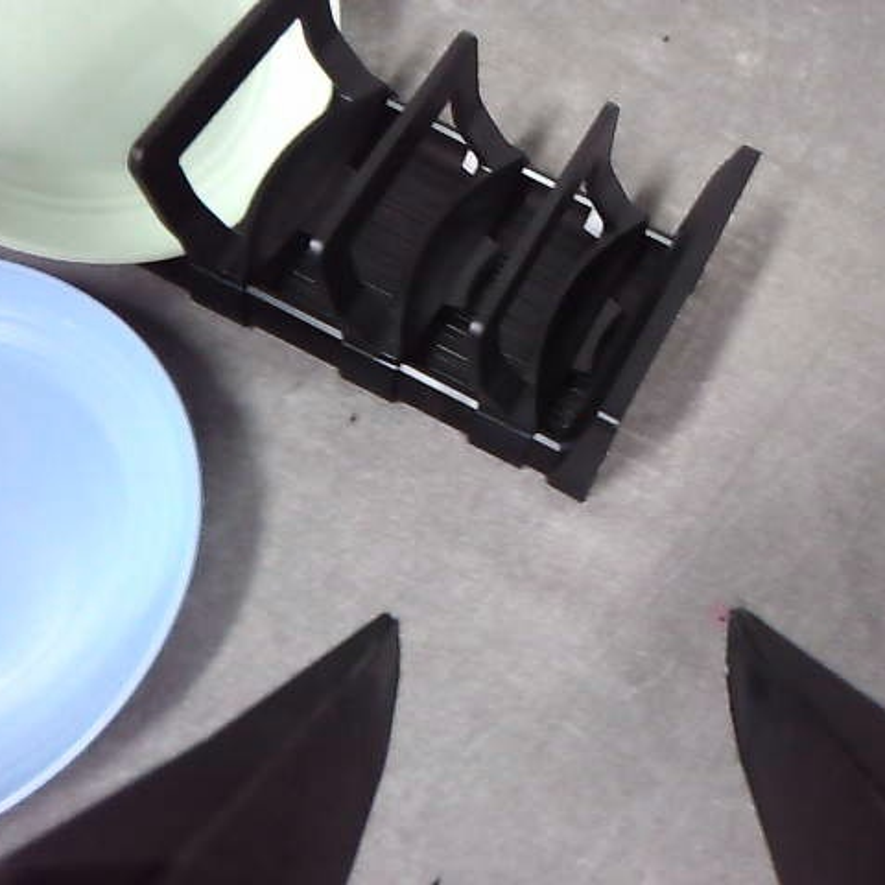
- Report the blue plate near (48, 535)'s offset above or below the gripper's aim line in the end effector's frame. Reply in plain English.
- The TCP, moving up or down in gripper coordinates to center on the blue plate near (48, 535), needs to go 0.061 meters down.
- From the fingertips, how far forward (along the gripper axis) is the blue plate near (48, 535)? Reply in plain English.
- In the gripper's forward direction, the gap from the tips to the blue plate near (48, 535) measures 0.150 meters.
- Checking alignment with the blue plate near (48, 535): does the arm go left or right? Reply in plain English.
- Relative to the end effector, the blue plate near (48, 535) falls on the left.
